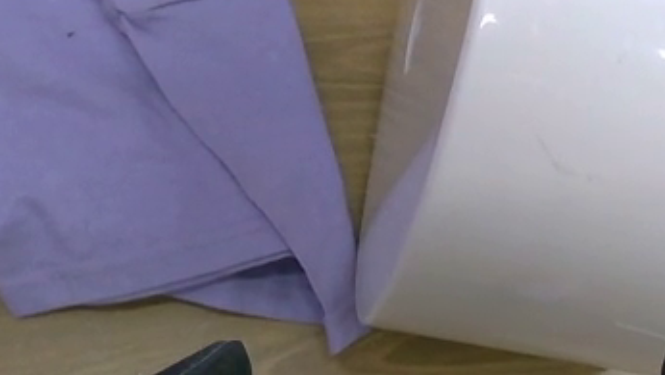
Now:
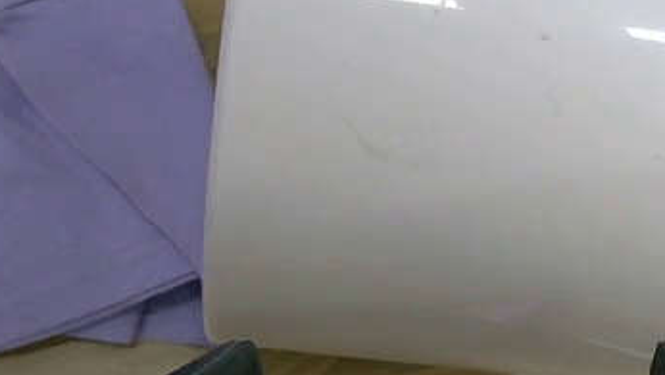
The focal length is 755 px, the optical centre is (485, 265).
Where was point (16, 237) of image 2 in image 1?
[136, 205]
